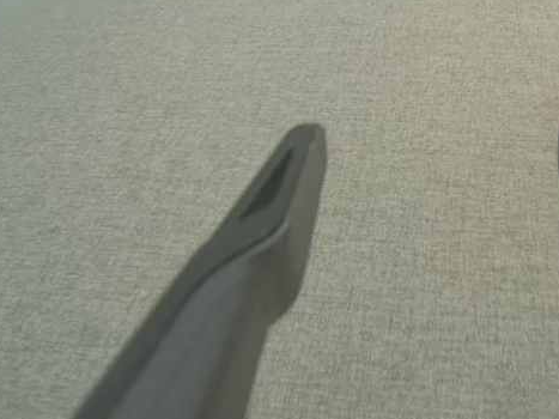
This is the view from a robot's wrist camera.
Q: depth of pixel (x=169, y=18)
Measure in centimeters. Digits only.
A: 35.5
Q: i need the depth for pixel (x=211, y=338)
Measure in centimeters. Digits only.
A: 7.4
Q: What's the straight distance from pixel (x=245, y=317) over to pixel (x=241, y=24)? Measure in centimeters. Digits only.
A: 28.1
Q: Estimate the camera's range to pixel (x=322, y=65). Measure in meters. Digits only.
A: 0.286
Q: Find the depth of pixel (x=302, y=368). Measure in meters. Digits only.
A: 0.188
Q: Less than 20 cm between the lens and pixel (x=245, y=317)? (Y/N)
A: Y
